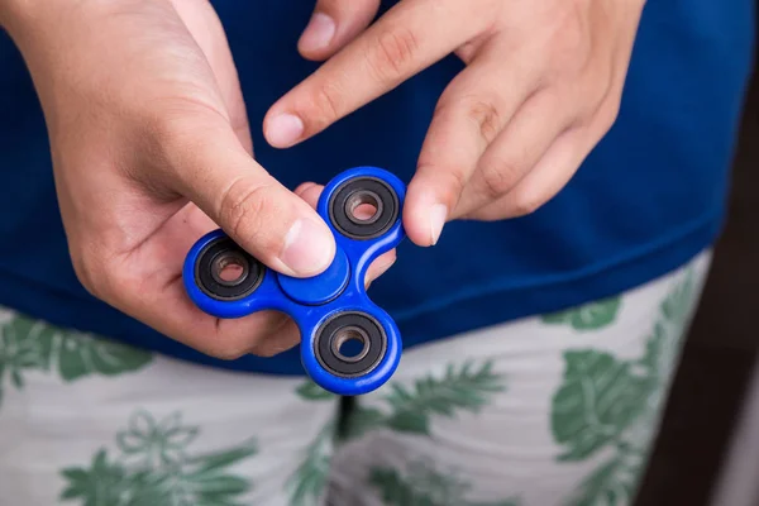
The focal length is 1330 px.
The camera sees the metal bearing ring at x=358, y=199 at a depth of 43.0 cm.
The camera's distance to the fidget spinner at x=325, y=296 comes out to 41.7 cm.
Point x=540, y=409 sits 56.1 cm from the camera.
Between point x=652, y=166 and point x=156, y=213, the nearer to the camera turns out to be point x=156, y=213.
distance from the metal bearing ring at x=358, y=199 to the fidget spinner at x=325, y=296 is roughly 3.5 cm
